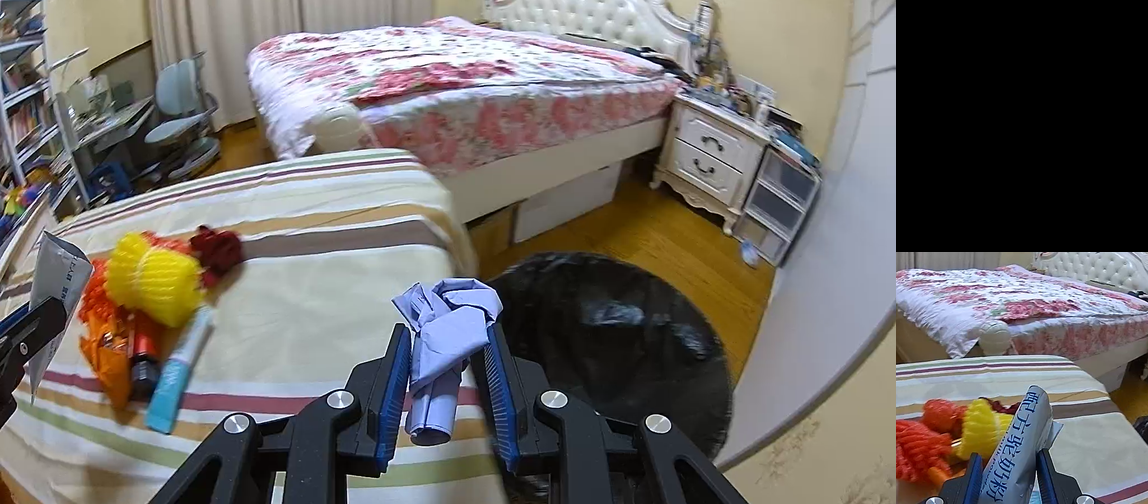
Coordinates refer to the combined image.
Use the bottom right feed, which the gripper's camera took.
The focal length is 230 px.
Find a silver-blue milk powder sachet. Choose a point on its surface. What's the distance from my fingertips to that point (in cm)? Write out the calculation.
Where the fingertips would meet: pixel (1008, 462), depth ≈ 13.1 cm
Silver-blue milk powder sachet: pixel (1017, 473), depth ≈ 10.5 cm
Ahead = object depth - fingertip depth = 10.5 - 13.1 = -2.6 cm
Right of the fingertips ≈ 0.4 cm
Down from the fingertips ≈ -0.1 cm
Total distance = sqrt(ahead^2 + right^2 + down^2) = sqrt((-2.6)^2 + 0.4^2 + (-0.1)^2) = 2.6 cm
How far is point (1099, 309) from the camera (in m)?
1.030
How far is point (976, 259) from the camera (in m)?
2.683
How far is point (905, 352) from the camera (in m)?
1.610
